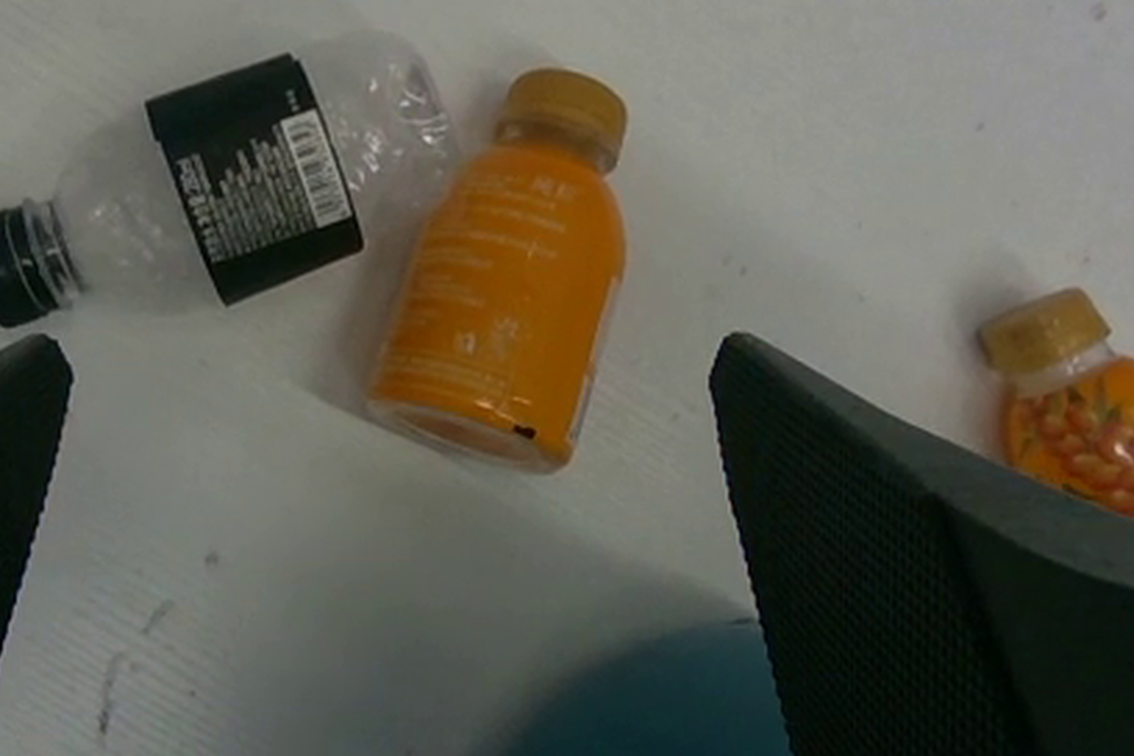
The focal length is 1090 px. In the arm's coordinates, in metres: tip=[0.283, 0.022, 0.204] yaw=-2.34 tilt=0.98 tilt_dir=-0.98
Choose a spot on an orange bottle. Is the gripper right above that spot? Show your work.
Orange bottle: at (487, 365)
Going straight down, the gripper lands at: (207, 382)
Error right in the picture: about 0.067 m
Error up in the picture: about 0.005 m
Picture right, in the arm's axes = (cos(yaw), sin(yaw)) = (cos(-2.34), sin(-2.34)) = (-0.696, -0.718)
Picture up, in the arm's axes = (-sin(yaw), cos(yaw)) = (0.718, -0.696)
Move = error right * picture right + error up * picture up = 0.067 * (-0.696, -0.718) + 0.005 * (0.718, -0.696) = (-0.043, -0.052) m
Goal = tip + move = (0.283, 0.022) + (-0.043, -0.052) = (0.240, -0.030) m
Length of the move = sqrt((-0.043)^2 + (-0.052)^2) = 0.067 m
Lined up (within 0.02 m)? 0.067 >= 0.02, so no
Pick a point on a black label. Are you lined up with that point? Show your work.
Black label: at (245, 145)
Going straight down, the gripper lands at: (207, 382)
Error right in the picture: about 0.000 m
Error up in the picture: about 0.062 m
Picture right, in the arm's axes = (cos(yaw), sin(yaw)) = (cos(-2.34), sin(-2.34)) = (-0.696, -0.718)
Picture up, in the arm's axes = (-sin(yaw), cos(yaw)) = (0.718, -0.696)
Move = error right * picture right + error up * picture up = 0.000 * (-0.696, -0.718) + 0.062 * (0.718, -0.696) = (0.045, -0.043) m
Goal = tip + move = (0.283, 0.022) + (0.045, -0.043) = (0.328, -0.021) m
Length of the move = sqrt(0.045^2 + (-0.043)^2) = 0.062 m
Lined up (within 0.02 m)? 0.062 >= 0.02, so no
